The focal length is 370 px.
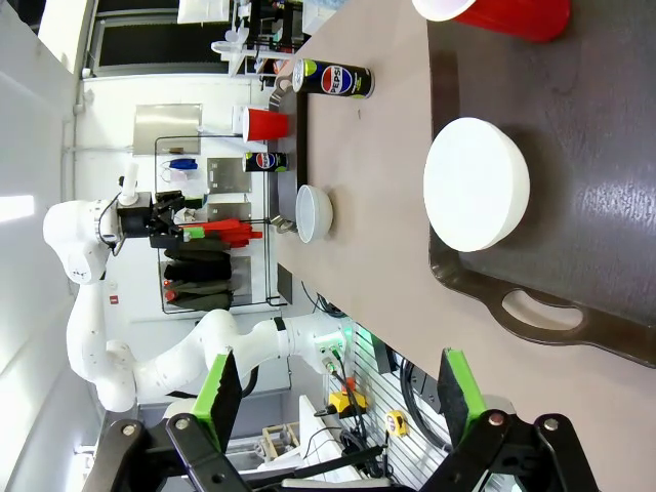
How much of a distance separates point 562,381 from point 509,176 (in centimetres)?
17.8

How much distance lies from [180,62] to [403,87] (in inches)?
167.83

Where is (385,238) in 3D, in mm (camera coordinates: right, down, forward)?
(82, -22, 531)

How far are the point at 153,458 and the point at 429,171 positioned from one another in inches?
12.45

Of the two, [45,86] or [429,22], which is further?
[45,86]

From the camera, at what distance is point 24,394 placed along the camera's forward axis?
1969 millimetres

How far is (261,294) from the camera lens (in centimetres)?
452.3

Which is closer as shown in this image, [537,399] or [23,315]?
[537,399]

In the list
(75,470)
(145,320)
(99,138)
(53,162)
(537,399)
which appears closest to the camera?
(537,399)

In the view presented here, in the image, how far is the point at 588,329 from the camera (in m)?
0.222

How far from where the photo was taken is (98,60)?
332.5cm

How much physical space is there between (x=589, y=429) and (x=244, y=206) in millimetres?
4231

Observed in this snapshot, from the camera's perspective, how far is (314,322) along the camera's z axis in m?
1.045

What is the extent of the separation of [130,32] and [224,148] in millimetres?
1937

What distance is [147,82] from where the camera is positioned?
357.3cm

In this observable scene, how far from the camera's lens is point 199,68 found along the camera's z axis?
12.536ft

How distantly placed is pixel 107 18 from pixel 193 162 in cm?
223.4

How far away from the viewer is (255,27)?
246.5 centimetres

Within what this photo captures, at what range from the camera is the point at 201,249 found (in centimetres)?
392.4

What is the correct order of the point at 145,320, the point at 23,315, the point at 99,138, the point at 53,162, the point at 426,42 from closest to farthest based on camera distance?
the point at 426,42, the point at 23,315, the point at 53,162, the point at 99,138, the point at 145,320

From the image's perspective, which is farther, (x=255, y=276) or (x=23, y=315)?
(x=255, y=276)

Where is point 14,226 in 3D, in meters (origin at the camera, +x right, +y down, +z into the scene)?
(-2.429, -0.214, 2.130)

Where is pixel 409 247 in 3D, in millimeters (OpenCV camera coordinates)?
(105, -8, 477)
